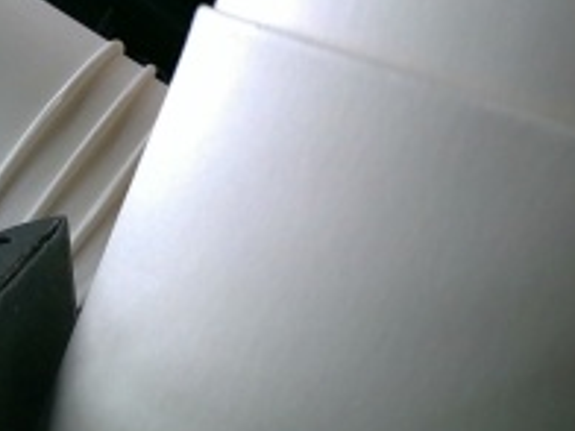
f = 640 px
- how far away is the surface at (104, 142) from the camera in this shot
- About 20.4 centimetres.
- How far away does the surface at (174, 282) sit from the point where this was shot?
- About 6.0 centimetres.
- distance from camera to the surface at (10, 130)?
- About 19.6 centimetres.
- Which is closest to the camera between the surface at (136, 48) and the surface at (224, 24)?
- The surface at (224, 24).
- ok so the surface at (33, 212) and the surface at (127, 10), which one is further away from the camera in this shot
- The surface at (127, 10).
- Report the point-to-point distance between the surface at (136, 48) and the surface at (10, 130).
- About 157.5 centimetres.
